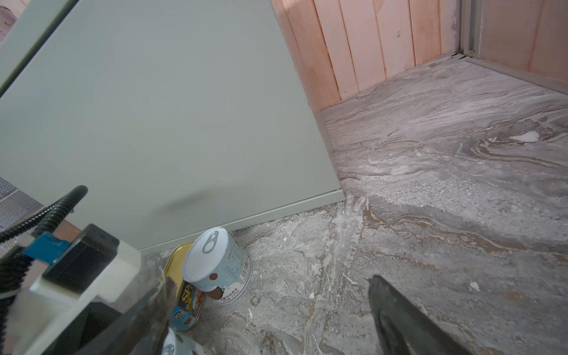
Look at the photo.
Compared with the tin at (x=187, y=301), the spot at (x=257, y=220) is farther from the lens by 7.8cm.
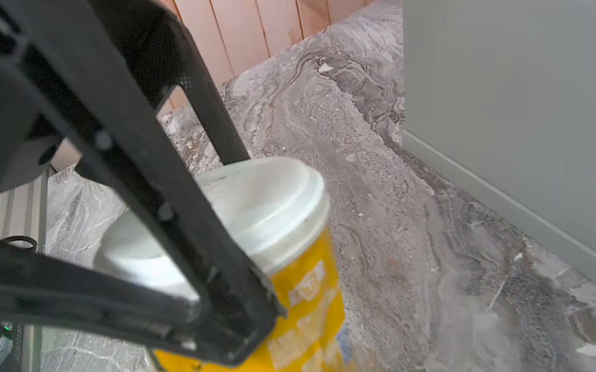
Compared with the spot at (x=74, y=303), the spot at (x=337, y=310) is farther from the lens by 3.1cm.
